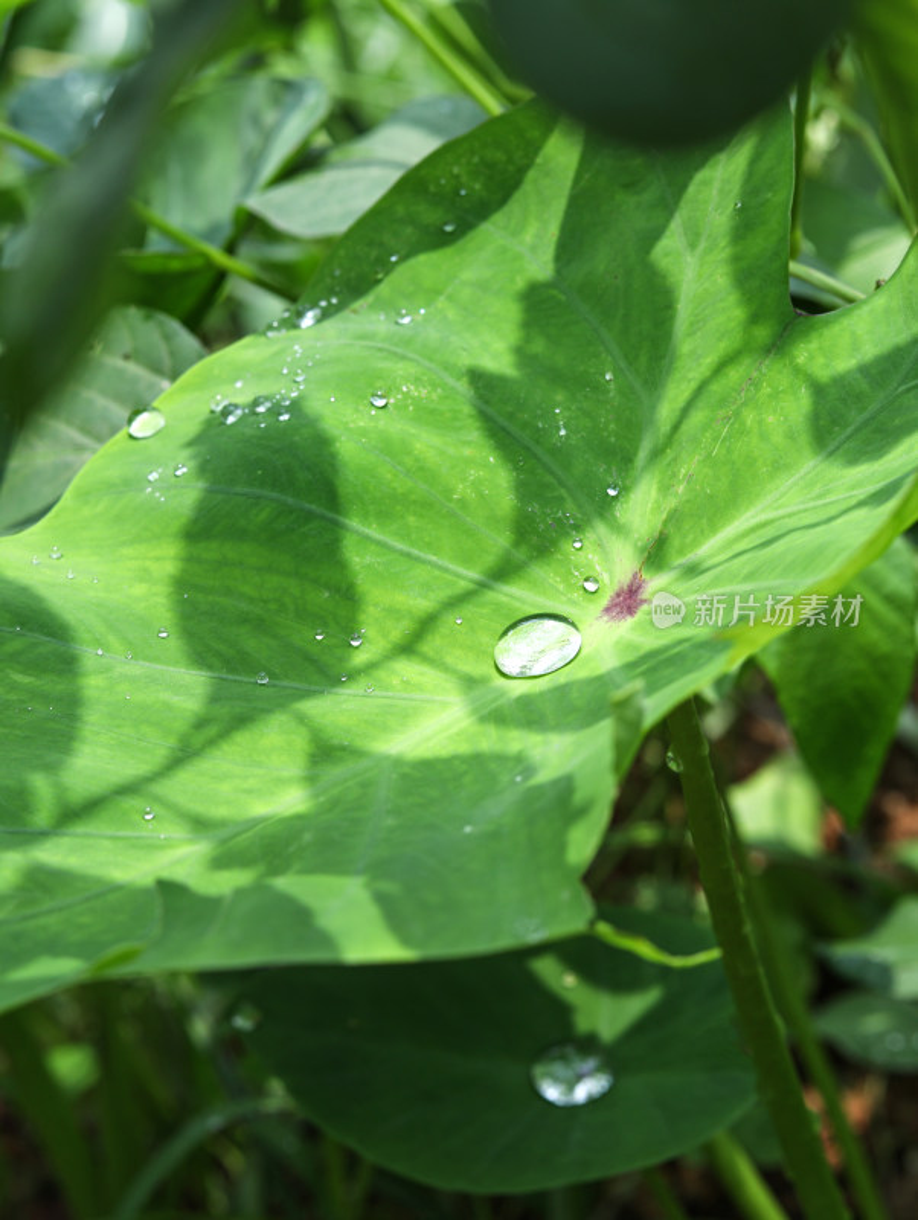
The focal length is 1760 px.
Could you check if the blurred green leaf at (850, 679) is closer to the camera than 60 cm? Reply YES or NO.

YES

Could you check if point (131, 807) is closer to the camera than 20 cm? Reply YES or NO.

NO

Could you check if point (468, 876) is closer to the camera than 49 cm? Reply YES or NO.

YES

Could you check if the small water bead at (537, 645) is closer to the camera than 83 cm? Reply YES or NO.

YES

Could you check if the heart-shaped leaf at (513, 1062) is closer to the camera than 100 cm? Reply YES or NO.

YES

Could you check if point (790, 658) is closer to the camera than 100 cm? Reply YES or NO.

YES

